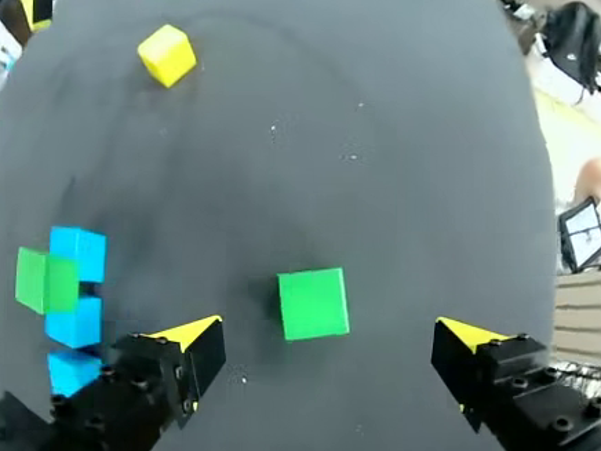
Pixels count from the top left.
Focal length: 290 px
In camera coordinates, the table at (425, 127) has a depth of 17.9 centimetres.
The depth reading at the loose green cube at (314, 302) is 12.7 centimetres.
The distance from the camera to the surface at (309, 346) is 15.1 centimetres.
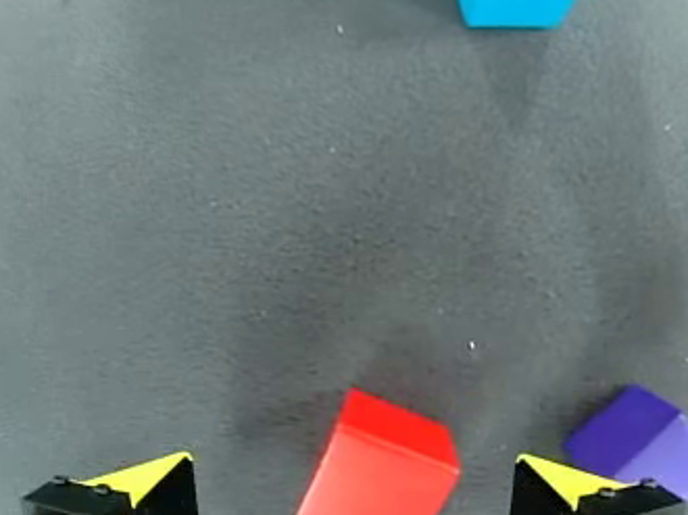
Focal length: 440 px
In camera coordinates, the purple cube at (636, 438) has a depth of 8.7 centimetres.
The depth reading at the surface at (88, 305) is 12.9 centimetres.
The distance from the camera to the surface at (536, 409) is 11.3 centimetres.
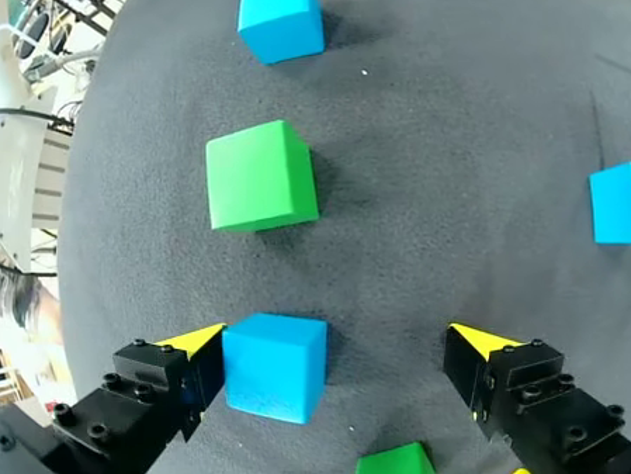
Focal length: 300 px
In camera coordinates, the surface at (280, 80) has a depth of 11.8 centimetres.
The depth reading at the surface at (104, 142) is 14.9 centimetres.
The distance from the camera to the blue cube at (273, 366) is 8.3 centimetres.
